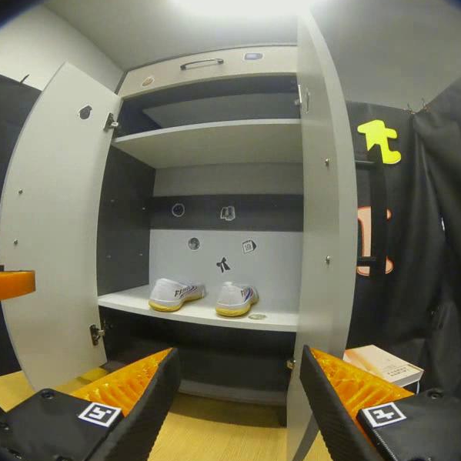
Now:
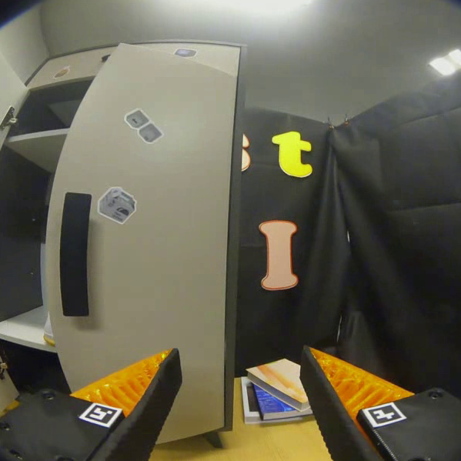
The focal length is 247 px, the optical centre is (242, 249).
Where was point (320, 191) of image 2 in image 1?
[412, 176]
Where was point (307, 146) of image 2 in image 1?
[392, 133]
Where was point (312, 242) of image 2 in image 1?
[407, 227]
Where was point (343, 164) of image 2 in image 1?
[430, 148]
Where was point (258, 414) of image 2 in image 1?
hidden
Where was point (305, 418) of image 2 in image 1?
hidden
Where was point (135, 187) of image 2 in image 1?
moved
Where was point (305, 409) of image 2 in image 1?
hidden
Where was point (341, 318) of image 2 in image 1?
[434, 307]
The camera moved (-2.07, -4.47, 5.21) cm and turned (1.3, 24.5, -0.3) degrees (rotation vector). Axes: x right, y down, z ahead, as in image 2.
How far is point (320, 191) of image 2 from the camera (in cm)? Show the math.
In image 1: (412, 176)
Lens distortion: too large to triangulate
Depth by eye ≈ 110.0 cm
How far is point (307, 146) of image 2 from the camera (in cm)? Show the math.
In image 1: (392, 133)
Lens distortion: too large to triangulate
Depth by eye ≈ 110.1 cm
